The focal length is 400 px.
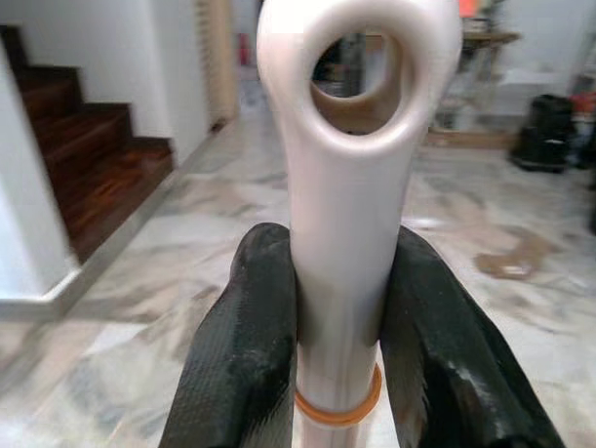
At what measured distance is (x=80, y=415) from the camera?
93.2 cm

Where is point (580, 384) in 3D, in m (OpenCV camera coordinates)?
(0.709, 0.401, 0.982)

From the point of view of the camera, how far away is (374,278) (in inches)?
2.92

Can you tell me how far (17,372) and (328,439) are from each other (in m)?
1.22

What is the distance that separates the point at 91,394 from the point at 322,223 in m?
1.11

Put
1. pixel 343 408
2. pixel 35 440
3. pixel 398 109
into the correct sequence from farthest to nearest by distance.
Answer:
1. pixel 35 440
2. pixel 343 408
3. pixel 398 109

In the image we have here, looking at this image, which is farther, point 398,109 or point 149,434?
point 149,434

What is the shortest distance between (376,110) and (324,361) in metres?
0.06

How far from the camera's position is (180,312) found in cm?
120.2

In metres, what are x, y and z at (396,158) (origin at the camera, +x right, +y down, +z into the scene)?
(0.015, -0.010, 0.062)

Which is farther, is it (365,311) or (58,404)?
(58,404)

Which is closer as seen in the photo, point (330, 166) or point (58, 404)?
point (330, 166)

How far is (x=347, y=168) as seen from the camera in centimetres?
6.1

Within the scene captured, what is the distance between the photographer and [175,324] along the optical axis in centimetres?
116.2

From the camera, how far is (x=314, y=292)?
0.252 feet

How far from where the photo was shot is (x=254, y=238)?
85mm

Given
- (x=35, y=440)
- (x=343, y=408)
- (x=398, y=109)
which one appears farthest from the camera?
(x=35, y=440)

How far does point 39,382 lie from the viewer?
1.01 m

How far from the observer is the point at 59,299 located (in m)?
1.16

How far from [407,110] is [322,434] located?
0.285 ft

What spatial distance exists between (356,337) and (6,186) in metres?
1.14

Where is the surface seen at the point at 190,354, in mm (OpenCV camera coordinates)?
(-17, 21, 64)
